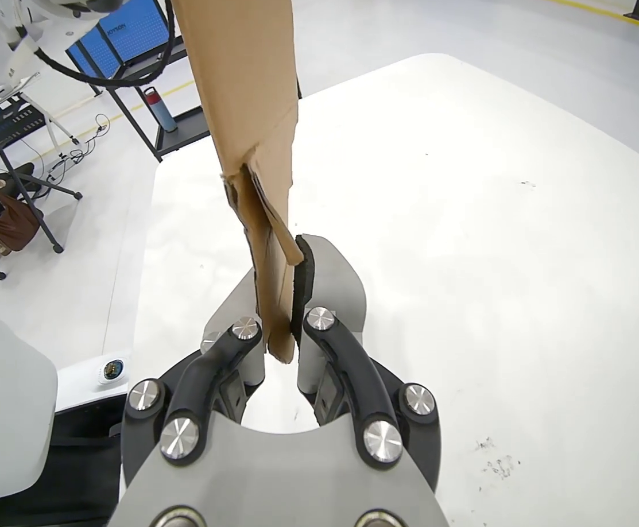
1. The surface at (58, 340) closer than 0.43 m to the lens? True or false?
False
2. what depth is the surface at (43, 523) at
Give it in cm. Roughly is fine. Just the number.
42
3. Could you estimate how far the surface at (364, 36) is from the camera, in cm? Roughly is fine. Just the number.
226
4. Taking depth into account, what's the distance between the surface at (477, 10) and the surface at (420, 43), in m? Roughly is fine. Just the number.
0.72
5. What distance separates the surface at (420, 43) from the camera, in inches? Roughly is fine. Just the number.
78
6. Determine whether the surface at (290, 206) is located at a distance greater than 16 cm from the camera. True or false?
True
